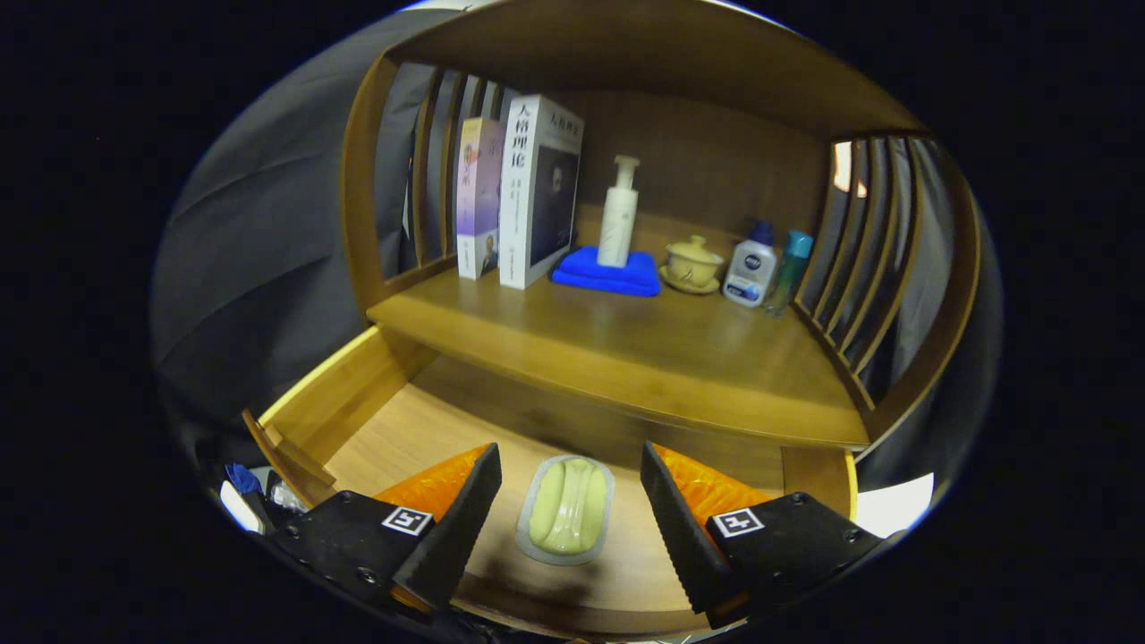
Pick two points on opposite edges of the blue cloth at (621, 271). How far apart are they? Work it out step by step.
Real size: about 12.2 cm
Edge pixels: (559, 264), (657, 276)
Apparent size = sqrt((657 - 559)^2 + (276 - 264)^2) = 99 px
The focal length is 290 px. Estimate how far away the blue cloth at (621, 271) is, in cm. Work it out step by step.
Depth = focal length * real size / apparent size = 290 * 12.2 / 99 = 35.7 cm
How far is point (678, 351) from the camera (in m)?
0.254
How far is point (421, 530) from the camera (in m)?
0.055
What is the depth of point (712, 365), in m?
0.238
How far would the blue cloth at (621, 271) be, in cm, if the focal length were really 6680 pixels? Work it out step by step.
Depth = focal length * real size / apparent size = 6680 * 12.2 / 99 = 823.2 cm
